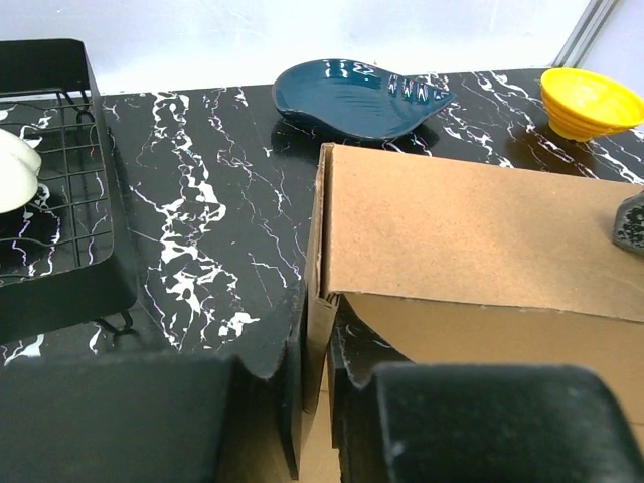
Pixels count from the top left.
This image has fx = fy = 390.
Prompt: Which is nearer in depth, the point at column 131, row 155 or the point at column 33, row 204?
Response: the point at column 33, row 204

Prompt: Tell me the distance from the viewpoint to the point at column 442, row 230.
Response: 10.1 cm

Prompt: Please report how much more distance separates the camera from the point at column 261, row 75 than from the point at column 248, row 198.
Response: 13.8 cm

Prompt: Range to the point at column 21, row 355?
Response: 24.4 cm

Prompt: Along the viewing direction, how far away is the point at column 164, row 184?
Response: 35.5 cm

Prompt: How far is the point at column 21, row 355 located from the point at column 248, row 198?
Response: 19.9 cm

